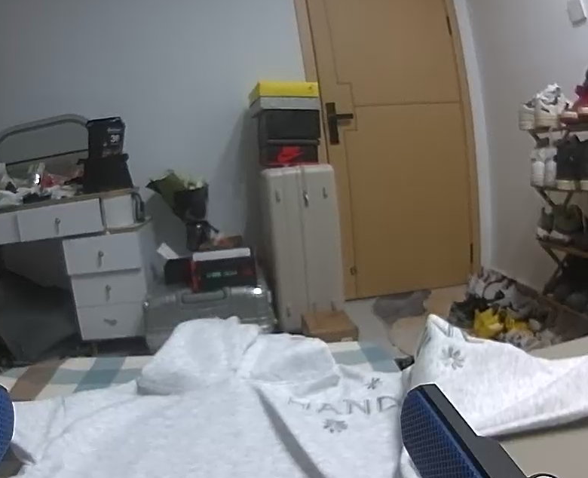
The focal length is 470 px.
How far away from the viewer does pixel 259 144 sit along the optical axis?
6.692ft

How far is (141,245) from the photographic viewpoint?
178.9 cm

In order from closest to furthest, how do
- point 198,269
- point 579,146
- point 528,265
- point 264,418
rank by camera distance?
point 264,418
point 579,146
point 198,269
point 528,265

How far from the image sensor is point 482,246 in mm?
2385

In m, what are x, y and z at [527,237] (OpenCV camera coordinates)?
(1.128, -0.013, 2.029)

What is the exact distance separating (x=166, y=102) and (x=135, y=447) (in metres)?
1.85

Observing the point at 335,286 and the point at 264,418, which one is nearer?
the point at 264,418

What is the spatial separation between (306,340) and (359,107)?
5.702 feet

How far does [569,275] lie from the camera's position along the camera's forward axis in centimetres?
148.6

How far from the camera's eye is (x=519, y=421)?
40.1 cm

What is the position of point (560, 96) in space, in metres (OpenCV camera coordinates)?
(0.921, -0.469, 1.332)

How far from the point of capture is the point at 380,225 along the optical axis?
7.527ft

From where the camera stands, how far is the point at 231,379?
24.78 inches

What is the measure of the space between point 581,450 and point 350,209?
76.23 inches

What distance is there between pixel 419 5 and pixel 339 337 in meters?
1.71

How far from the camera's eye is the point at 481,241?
2383mm

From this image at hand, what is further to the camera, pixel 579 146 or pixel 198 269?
pixel 198 269

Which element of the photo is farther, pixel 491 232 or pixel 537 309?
pixel 491 232

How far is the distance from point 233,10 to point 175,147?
0.73 m

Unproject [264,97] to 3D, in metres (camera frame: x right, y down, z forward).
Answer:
(-0.102, -0.555, 1.766)

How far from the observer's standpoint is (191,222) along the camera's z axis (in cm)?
201.2

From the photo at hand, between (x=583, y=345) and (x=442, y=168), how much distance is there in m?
1.82

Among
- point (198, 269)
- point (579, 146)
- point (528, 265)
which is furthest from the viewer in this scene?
point (528, 265)
